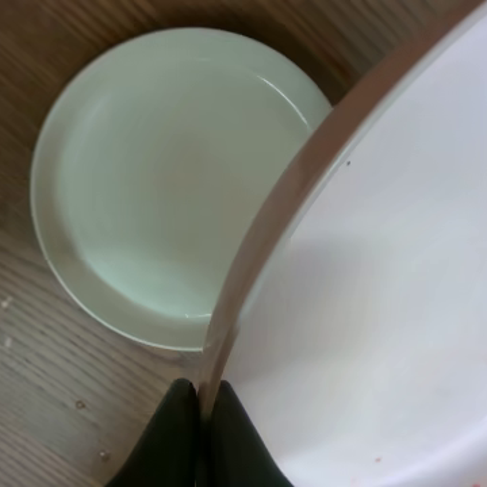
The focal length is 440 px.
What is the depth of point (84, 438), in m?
0.318
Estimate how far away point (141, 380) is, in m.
0.308
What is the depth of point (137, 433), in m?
0.319
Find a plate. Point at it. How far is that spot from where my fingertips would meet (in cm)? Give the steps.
Where the fingertips would meet: at (196, 400), depth: about 9.5 cm
Plate: at (181, 121), depth: about 26.6 cm
Forward = object depth - fingertip depth = 26.6 - 9.5 = 17.1 cm
Right of the fingertips: about -1.0 cm
Down from the fingertips: about -10.9 cm
Distance = sqrt(forward^2 + right^2 + down^2) = sqrt(17.1^2 + (-1.0)^2 + (-10.9)^2) = 20.3 cm
